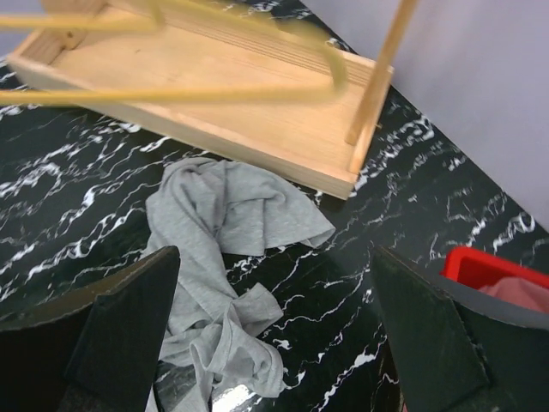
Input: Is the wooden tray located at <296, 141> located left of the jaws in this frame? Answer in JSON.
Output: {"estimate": false}
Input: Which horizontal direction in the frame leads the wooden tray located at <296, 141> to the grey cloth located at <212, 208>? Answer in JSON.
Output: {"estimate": "left"}
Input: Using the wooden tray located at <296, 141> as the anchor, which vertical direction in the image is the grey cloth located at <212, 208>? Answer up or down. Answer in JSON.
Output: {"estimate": "down"}
